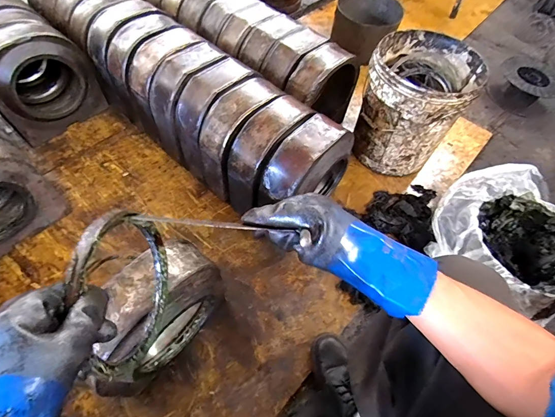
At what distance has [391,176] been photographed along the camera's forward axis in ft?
3.652

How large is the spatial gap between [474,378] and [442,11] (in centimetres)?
209.4

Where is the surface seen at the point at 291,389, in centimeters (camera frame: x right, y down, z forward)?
(3.2, 41.5, 74.4)

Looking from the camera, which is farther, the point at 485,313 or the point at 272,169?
the point at 272,169

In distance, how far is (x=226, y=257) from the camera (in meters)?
0.900

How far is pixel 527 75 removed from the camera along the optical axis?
1.361 metres

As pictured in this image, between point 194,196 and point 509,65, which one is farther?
point 509,65

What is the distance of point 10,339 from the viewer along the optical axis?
0.845ft

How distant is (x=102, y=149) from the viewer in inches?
42.62

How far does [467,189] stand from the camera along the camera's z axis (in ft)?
2.844

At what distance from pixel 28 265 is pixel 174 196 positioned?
41.4cm

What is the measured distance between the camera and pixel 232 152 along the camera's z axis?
2.637 feet

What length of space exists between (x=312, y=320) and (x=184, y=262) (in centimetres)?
40.4

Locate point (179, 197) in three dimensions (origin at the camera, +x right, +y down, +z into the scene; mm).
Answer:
(-301, -33, 1002)

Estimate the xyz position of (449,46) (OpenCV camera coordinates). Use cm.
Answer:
(52.5, -49.4, 98.7)

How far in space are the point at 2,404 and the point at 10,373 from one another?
0.020 m

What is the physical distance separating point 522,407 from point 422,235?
27.69 inches

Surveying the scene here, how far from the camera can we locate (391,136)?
0.974m

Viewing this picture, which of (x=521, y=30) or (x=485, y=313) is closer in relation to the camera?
(x=485, y=313)

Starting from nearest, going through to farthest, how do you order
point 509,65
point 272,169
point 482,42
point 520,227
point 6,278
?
point 272,169 < point 6,278 < point 520,227 < point 509,65 < point 482,42

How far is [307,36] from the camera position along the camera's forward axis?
100.0cm

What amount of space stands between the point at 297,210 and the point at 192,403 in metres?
0.584

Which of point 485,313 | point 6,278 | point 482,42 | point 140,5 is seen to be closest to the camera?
point 485,313
